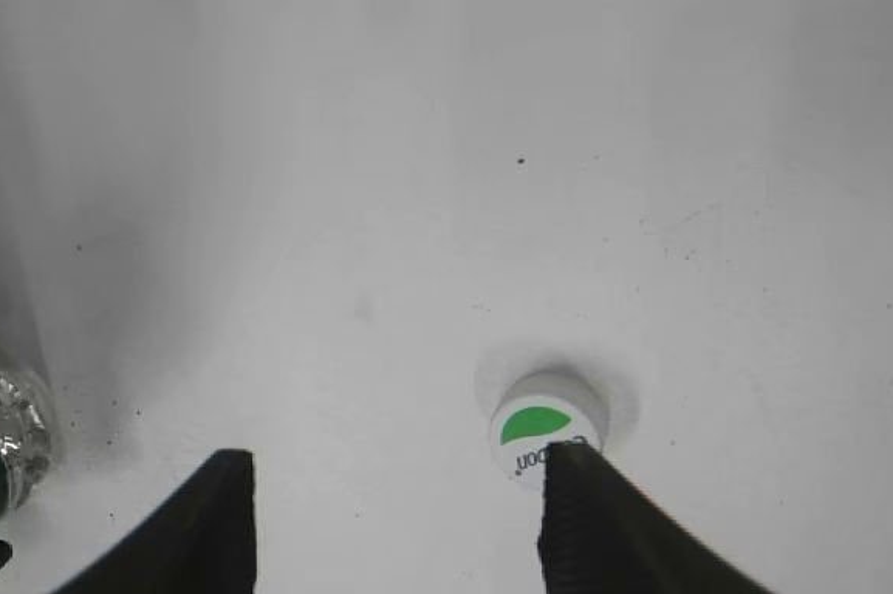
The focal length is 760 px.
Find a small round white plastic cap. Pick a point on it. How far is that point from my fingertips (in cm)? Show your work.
Where the fingertips would meet: at (400, 502), depth ~ 12.1 cm
Small round white plastic cap: at (550, 409), depth ~ 19.4 cm
Forward = object depth - fingertip depth = 19.4 - 12.1 = 7.3 cm
Right of the fingertips ~ 3.8 cm
Down from the fingertips ~ -0.9 cm
Straight-line distance = sqrt(forward**2 + right**2 + down**2) = sqrt(7.3**2 + 3.8**2 + (-0.9)**2) = 8.3 cm
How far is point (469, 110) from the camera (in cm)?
19.0
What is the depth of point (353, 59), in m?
0.197
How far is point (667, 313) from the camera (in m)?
0.191
